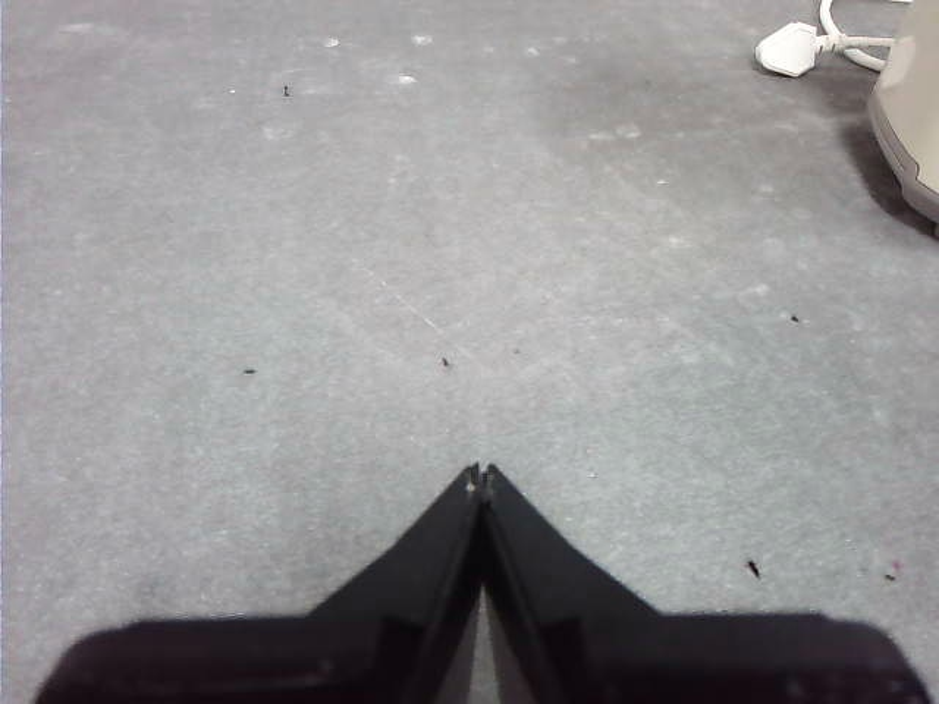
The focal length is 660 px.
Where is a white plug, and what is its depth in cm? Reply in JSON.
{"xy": [787, 52], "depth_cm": 44.7}
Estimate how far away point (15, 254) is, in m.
0.287
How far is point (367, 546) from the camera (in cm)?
19.5
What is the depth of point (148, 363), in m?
0.244
